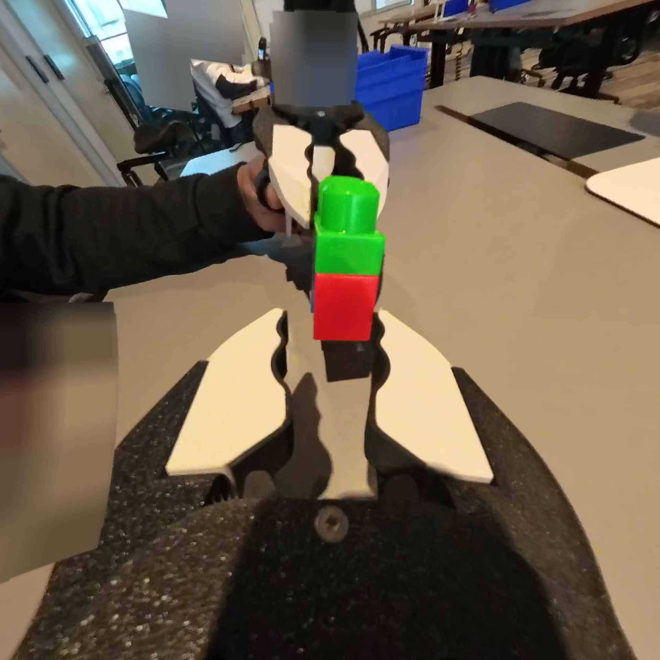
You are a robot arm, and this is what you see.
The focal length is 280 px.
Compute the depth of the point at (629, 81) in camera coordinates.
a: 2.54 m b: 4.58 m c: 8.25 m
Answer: a
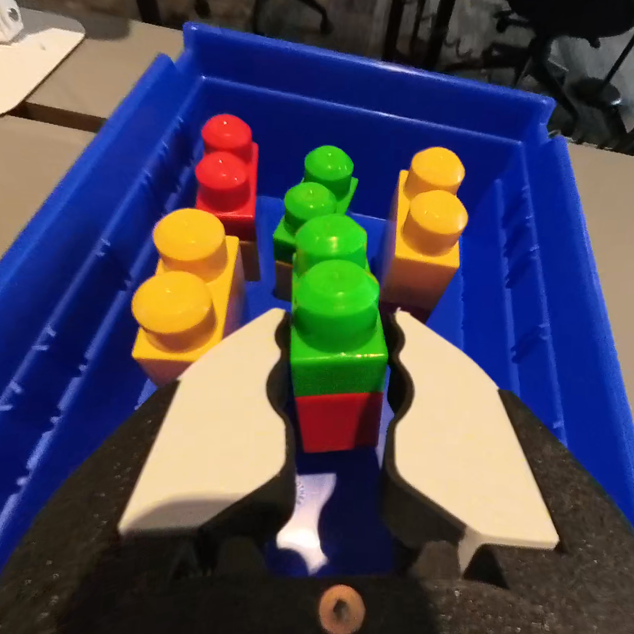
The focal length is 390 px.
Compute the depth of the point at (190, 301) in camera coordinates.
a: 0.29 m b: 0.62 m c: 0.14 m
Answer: c
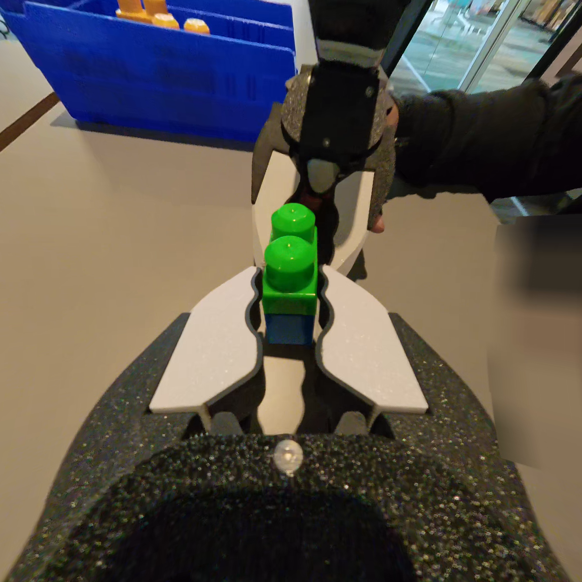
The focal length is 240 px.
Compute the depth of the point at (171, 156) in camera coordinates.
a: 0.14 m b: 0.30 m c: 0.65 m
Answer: b
